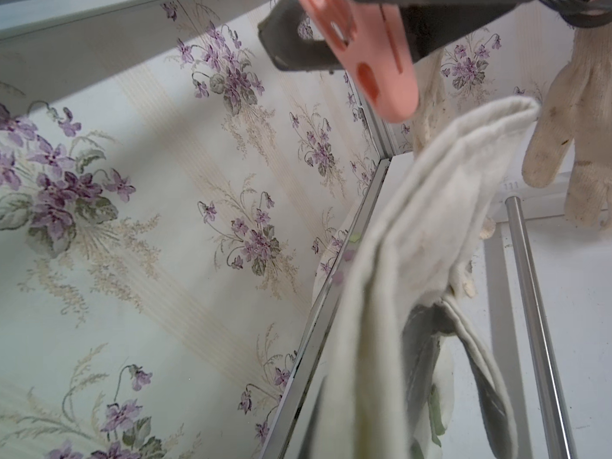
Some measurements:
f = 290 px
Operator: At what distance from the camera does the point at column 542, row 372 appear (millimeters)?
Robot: 207mm
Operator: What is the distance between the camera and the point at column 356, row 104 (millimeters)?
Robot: 639mm
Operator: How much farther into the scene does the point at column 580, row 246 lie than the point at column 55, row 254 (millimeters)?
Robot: 42mm
